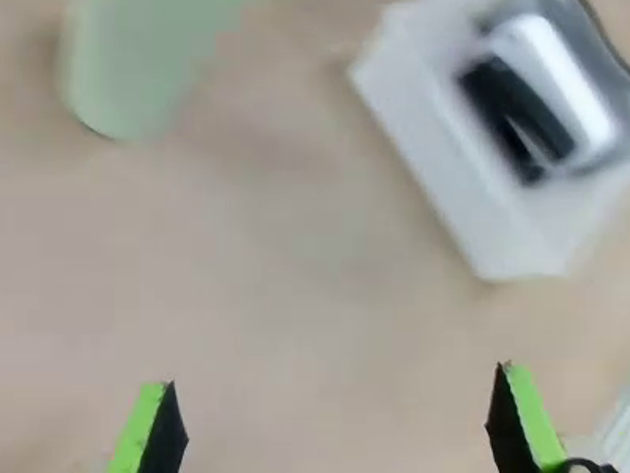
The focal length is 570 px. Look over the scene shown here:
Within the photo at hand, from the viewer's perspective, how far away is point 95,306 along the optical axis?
306 mm

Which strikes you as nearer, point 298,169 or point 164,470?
point 164,470

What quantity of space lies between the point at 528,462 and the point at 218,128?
310mm

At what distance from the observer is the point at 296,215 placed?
0.379 metres

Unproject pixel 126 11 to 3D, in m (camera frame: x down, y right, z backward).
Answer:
(-0.096, -0.080, -0.222)

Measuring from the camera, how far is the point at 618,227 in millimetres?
550

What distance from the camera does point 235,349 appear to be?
0.337 metres

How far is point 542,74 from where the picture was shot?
452 millimetres

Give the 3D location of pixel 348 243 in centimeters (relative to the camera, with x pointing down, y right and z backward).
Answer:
(0.5, 2.3, -39.2)

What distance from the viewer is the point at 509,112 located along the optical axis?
0.467m

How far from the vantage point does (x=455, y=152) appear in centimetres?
38.8

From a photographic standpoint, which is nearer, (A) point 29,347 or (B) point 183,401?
(A) point 29,347

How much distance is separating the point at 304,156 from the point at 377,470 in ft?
0.718

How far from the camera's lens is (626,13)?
726 mm

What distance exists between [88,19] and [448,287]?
1.009 ft

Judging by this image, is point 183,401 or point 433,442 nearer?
point 183,401

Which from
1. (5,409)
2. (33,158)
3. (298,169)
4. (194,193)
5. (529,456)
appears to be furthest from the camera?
(298,169)

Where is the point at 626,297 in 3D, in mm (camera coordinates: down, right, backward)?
(64, 319, -525)

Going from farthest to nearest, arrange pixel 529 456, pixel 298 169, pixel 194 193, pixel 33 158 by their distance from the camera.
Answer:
pixel 298 169 > pixel 194 193 > pixel 33 158 > pixel 529 456

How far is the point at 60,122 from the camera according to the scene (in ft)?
1.058

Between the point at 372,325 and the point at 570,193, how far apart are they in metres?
0.260

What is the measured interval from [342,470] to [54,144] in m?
0.271

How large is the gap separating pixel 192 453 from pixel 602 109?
1.489ft
